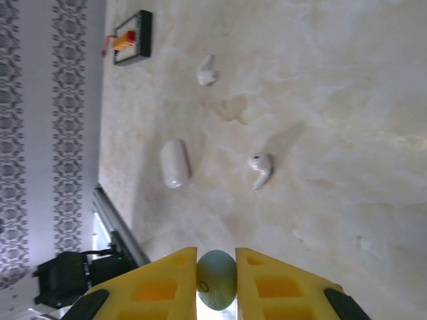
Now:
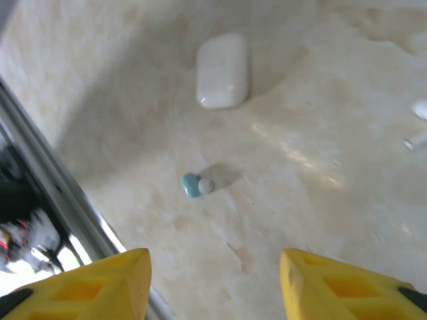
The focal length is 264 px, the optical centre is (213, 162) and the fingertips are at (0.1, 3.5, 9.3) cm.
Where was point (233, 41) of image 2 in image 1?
[170, 145]
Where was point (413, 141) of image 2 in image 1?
[255, 184]
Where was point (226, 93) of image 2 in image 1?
[174, 177]
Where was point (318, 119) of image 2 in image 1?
[221, 179]
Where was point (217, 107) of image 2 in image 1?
[176, 186]
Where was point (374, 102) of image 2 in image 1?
[239, 161]
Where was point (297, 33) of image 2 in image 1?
[199, 127]
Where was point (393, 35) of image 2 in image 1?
[235, 114]
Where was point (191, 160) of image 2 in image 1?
[180, 221]
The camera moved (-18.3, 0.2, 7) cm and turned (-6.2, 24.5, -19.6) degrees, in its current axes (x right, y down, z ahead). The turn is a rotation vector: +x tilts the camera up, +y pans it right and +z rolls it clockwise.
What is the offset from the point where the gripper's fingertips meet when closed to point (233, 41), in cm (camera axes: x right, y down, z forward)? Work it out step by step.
Match in image 1: (170, 145)
Lens distortion: small
Without the rotation = (170, 145) rotated by (6.2, -24.5, 19.6) degrees = (53, 72)
Parallax in x = 53 - 233 = -180 px
Pixels from centre = 53 - 213 = -160 px
Depth = (focal length * move right - pixels from centre * move ahead) / parallax = (264 * (-18.3) - (-160) * 7) / (-180) = (-4831.2 - (-1120)) / (-180) = -3711.2 / (-180) = 20.6 cm
Right of the camera ~ 1.5 cm
Down from the camera ~ -9.6 cm
From the fingertips = (right, down, depth) - fingertips = (1.5, -9.6, 20.6) - (0.1, 3.5, 9.3) = (1.4, -13.1, 11.3) cm
Between the fingers? no
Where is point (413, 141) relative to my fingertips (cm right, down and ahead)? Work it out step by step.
Match in image 1: (255, 184)
Lens distortion: small
Without the rotation = (255, 184) rotated by (6.2, -24.5, 19.6) degrees = (137, 149)
Parallax in x = 137 - 413 = -276 px
Pixels from centre = 137 - 213 = -76 px
Depth = (focal length * move right - pixels from centre * move ahead) / parallax = (264 * (-18.3) - (-76) * 7) / (-276) = (-4831.2 - (-532)) / (-276) = -4299.2 / (-276) = 15.6 cm
Right of the camera ~ 12.0 cm
Down from the camera ~ -1.3 cm
From the fingertips = (right, down, depth) - fingertips = (12.0, -1.3, 15.6) - (0.1, 3.5, 9.3) = (11.9, -4.8, 6.3) cm
Between the fingers? no
